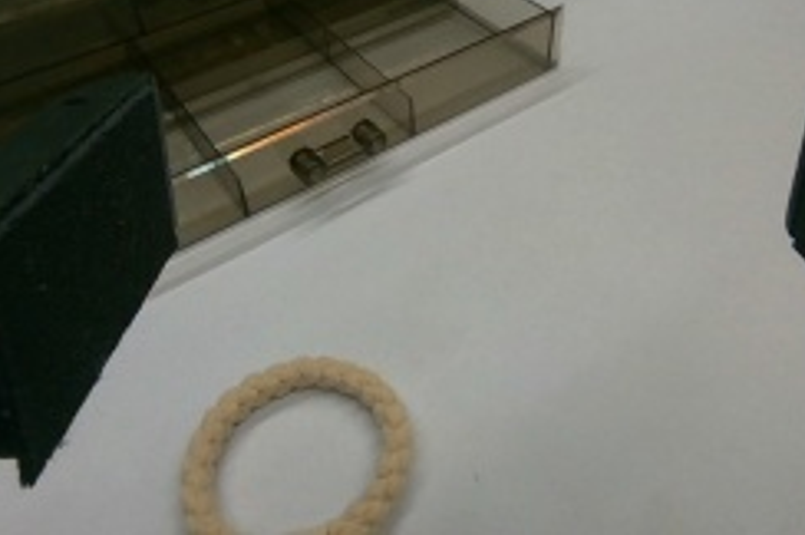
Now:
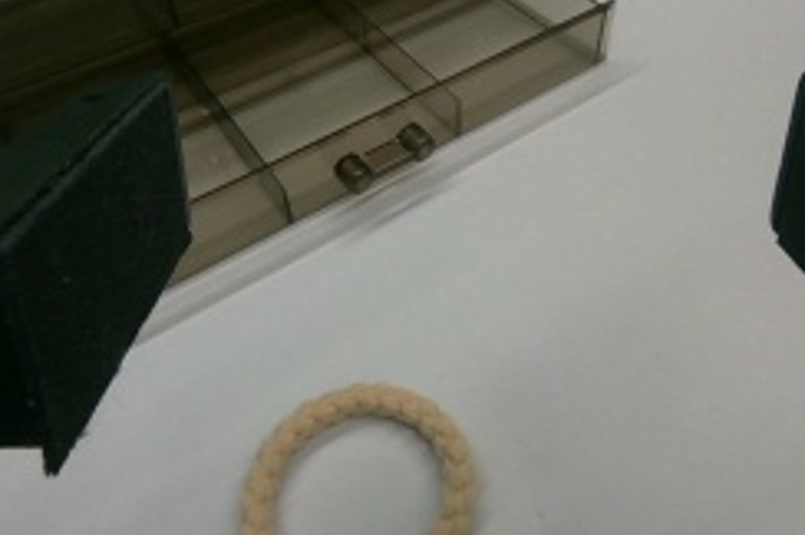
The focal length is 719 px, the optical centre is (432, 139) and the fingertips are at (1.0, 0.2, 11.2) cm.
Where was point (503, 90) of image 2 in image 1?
[457, 94]
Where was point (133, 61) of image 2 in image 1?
[100, 66]
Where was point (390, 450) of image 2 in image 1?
[332, 419]
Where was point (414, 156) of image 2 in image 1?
[366, 151]
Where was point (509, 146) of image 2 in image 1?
[462, 144]
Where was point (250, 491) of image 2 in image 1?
[192, 456]
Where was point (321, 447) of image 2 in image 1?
[265, 418]
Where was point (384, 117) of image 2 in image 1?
[338, 113]
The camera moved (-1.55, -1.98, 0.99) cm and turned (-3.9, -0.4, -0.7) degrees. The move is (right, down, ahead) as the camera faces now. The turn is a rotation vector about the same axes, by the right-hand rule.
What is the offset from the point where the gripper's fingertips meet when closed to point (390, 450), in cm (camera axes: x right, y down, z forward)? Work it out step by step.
In image 1: (332, 419)
Lens distortion: small
Without the rotation = (332, 419) rotated by (3.9, 0.4, 0.7) degrees = (336, 363)
Disparity in y = 363 - 450 = -87 px
Pixels from centre = 363 - 139 = 224 px
Depth = (focal length * move down - pixels from centre * move ahead) / disparity = (719 * (-1.98) - 224 * 0.99) / (-87) = (-1423.62 - 221.76) / (-87) = -1645.38 / (-87) = 18.9 cm
Right of the camera = (x - centre x) * depth / focal length = (390 - 432) * 18.9 / 719 = -1.1 cm
Down from the camera = (y - centre y) * depth / focal length = (450 - 139) * 18.9 / 719 = 8.2 cm
Offset = (right, down, depth) - fingertips = (-1.1, 8.2, 18.9) - (1.0, 0.2, 11.2) = (-2.1, 8.0, 7.7) cm
Would the fingertips close on that exact spot? no
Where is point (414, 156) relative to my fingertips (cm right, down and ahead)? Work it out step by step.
In image 1: (366, 151)
Lens distortion: small
Without the rotation = (366, 151) rotated by (3.9, 0.4, 0.7) degrees = (371, 101)
Disparity in y = 101 - 156 = -55 px
Pixels from centre = 101 - 139 = -38 px
Depth = (focal length * move down - pixels from centre * move ahead) / disparity = (719 * (-1.98) - (-38) * 0.99) / (-55) = (-1423.62 - (-37.62)) / (-55) = -1386 / (-55) = 25.2 cm
Right of the camera = (x - centre x) * depth / focal length = (414 - 432) * 25.2 / 719 = -0.6 cm
Down from the camera = (y - centre y) * depth / focal length = (156 - 139) * 25.2 / 719 = 0.6 cm
Offset = (right, down, depth) - fingertips = (-0.6, 0.6, 25.2) - (1.0, 0.2, 11.2) = (-1.6, 0.4, 14.0) cm
Would the fingertips close on that exact spot? no
